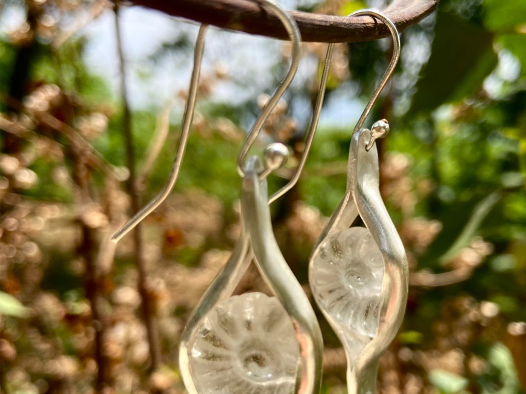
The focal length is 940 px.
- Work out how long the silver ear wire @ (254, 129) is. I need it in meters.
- The estimated length of the silver ear wire @ (254, 129) is 0.025 meters.
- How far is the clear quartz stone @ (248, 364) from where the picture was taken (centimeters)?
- The clear quartz stone @ (248, 364) is at a depth of 8.8 centimeters.
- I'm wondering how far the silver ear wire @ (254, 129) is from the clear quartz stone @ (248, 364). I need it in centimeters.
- distance from the clear quartz stone @ (248, 364) to the silver ear wire @ (254, 129) is roughly 2.2 centimeters
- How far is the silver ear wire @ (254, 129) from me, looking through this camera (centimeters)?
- From the viewpoint of this photo, the silver ear wire @ (254, 129) is 8.8 centimeters away.
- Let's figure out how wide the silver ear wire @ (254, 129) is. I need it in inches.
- The silver ear wire @ (254, 129) measures 0.5 inches across.
